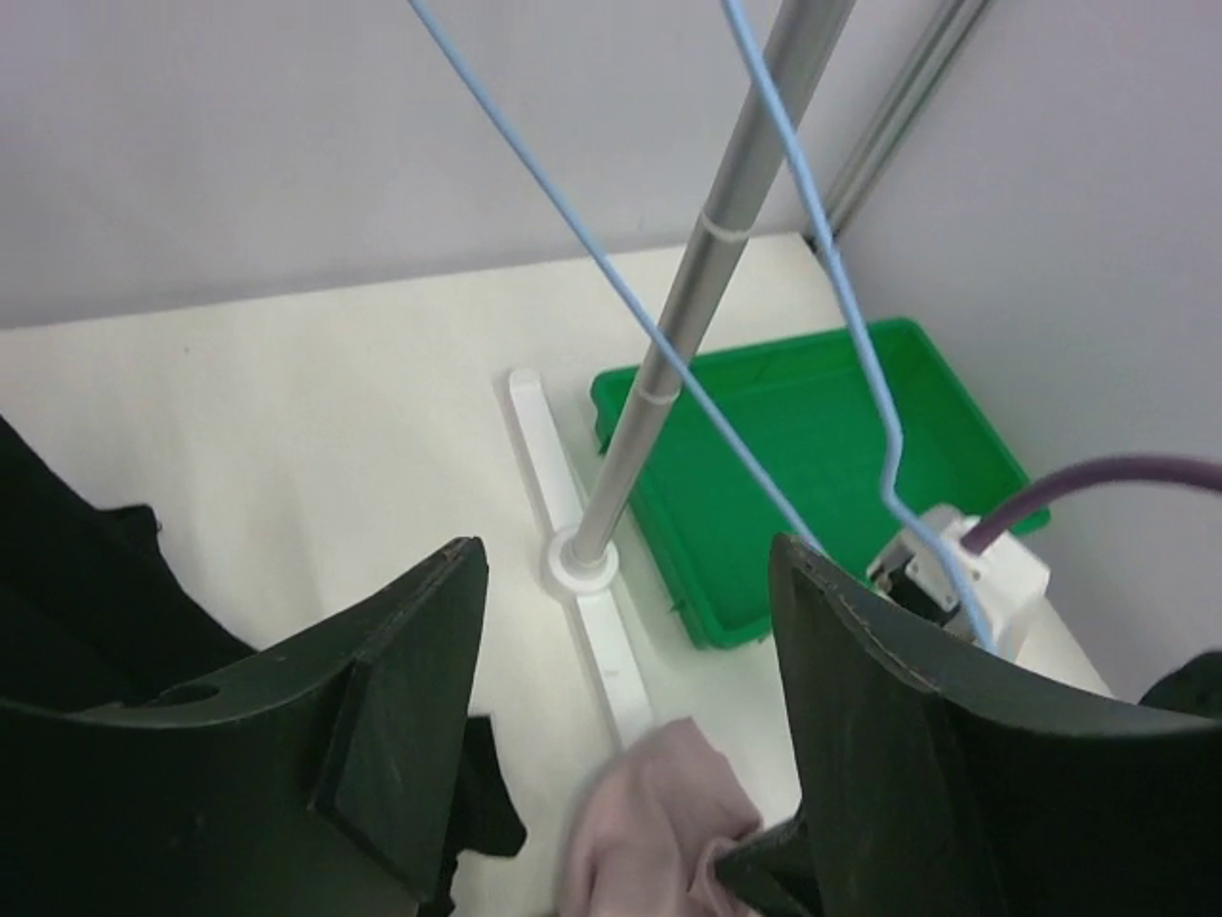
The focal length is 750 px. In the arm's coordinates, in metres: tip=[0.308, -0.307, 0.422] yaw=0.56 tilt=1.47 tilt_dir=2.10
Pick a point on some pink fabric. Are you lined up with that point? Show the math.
Pink fabric: pixel (669, 807)
Spot straight below the gripper: (457, 835)
Gap right in the image: about 0.127 m
Gap up in the image: about 0.015 m
Image right, in the arm's axes = (cos(yaw), sin(yaw)) = (cos(0.56), sin(0.56)) = (0.847, 0.531)
Image up, in the arm's axes = (-sin(yaw), cos(yaw)) = (-0.531, 0.847)
Move = gap right * image right + gap up * image up = 0.127 * (0.847, 0.531) + 0.015 * (-0.531, 0.847) = (0.100, 0.080) m
New position = tip + move = (0.308, -0.307) + (0.100, 0.080) = (0.408, -0.227) m
Length of the move = sqrt(0.100^2 + 0.080^2) = 0.128 m
Lined up (within 0.02 m)? 0.128 >= 0.02, so no
